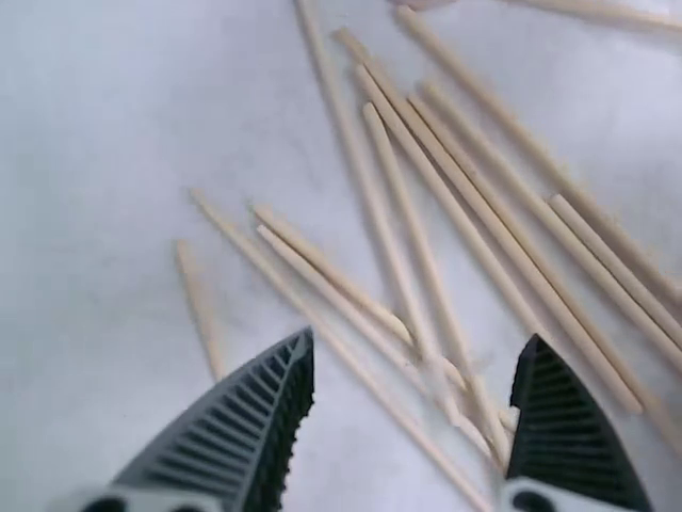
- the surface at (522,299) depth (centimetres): 18.6
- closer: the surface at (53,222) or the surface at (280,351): surface at (280,351)
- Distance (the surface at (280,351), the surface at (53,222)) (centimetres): 13.3
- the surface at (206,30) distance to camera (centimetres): 19.0
